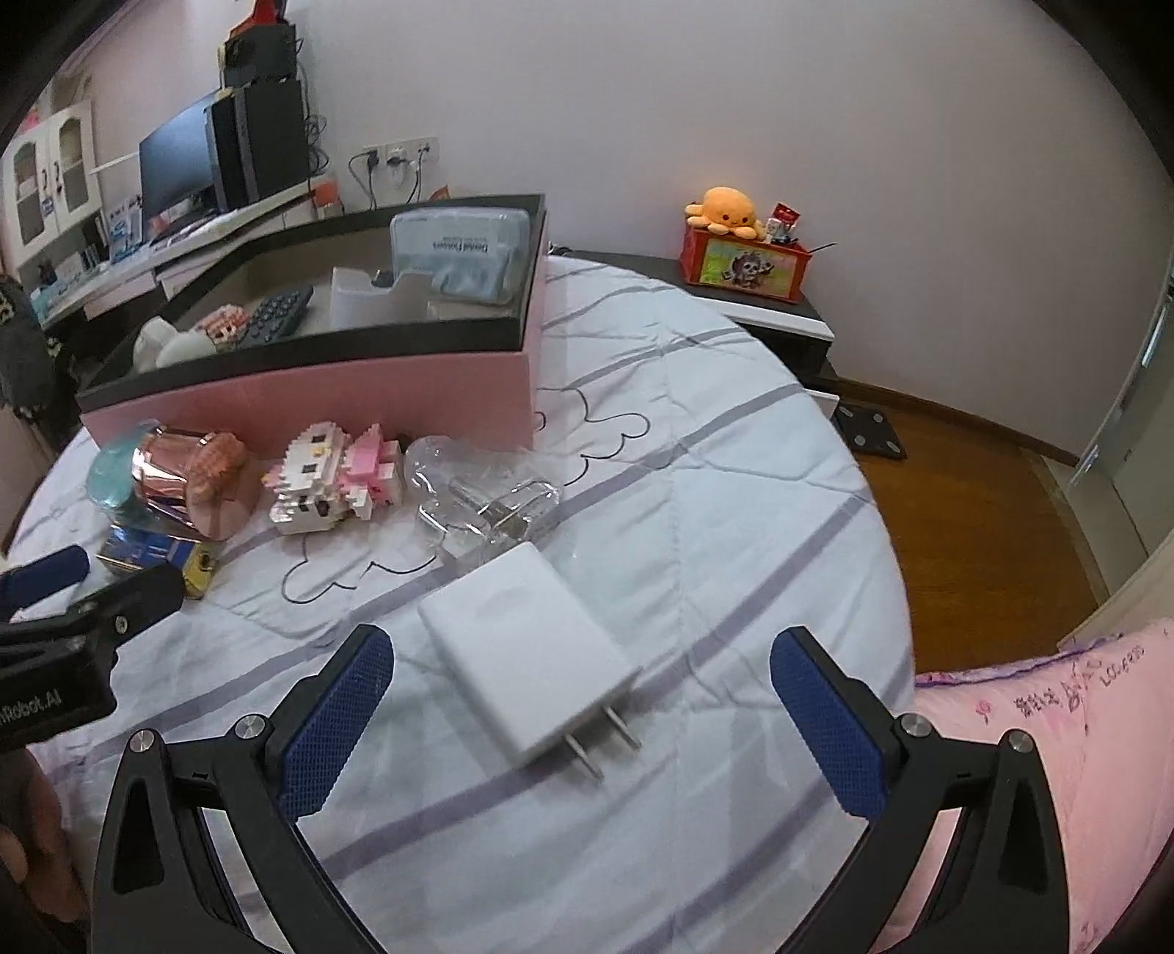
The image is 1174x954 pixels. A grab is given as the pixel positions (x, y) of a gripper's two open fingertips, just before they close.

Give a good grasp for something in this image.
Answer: [[449, 735], [625, 618]]

